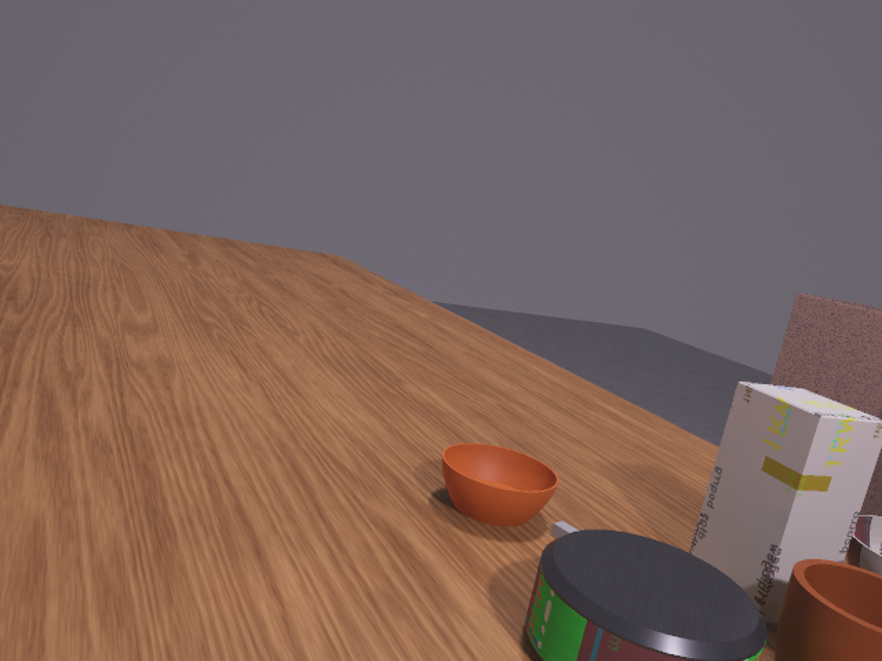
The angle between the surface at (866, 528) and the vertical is 13 deg.
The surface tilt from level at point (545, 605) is 90 deg.
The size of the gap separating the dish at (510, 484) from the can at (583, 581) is 5.3 centimeters.
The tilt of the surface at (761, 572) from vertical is 0 deg.
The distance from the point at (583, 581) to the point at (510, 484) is 15.5 centimeters.
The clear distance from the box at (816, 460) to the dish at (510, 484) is 7.2 centimeters.
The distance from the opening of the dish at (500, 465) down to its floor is 1.9 centimeters.
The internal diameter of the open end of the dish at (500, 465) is 6.2 centimeters.
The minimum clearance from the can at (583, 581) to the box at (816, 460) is 4.1 centimeters.
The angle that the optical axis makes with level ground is 10 deg.
